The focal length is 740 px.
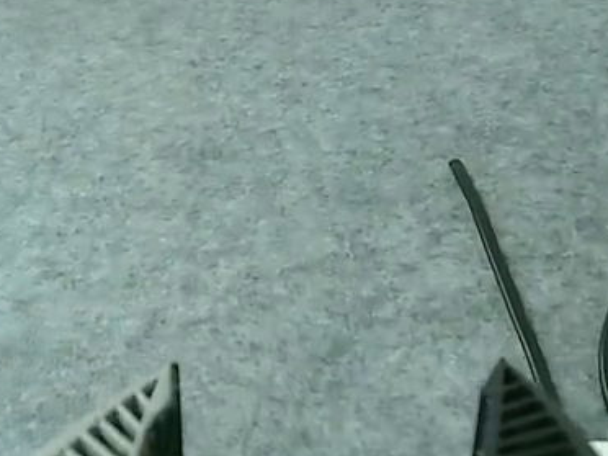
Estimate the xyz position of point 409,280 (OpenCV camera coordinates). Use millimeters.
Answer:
(39, 19, 274)

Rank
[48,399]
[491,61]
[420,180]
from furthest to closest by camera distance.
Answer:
[491,61], [420,180], [48,399]

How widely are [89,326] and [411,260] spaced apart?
0.126 m

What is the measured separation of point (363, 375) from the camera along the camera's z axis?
0.826 ft

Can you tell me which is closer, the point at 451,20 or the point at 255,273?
the point at 255,273

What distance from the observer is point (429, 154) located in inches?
12.38

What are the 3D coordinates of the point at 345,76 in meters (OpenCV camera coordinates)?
(0.020, -0.072, 0.355)

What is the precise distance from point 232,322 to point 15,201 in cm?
13.0

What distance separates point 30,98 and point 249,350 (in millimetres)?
203

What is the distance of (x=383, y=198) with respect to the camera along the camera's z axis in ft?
0.990

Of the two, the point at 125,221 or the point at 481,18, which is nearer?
the point at 125,221

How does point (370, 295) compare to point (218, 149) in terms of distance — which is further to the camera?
point (218, 149)

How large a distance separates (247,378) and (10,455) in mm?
87

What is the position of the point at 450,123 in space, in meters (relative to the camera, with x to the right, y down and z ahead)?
(0.063, -0.045, 0.324)

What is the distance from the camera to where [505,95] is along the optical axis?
1.084ft

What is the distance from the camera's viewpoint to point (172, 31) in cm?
39.9

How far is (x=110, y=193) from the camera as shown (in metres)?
0.327

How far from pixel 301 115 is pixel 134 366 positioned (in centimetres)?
14.1

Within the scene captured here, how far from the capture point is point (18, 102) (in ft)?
1.248

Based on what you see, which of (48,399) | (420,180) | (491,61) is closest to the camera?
(48,399)

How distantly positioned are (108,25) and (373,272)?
0.760 ft

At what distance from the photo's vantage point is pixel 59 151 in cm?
35.0

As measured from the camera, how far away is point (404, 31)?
37.0 cm
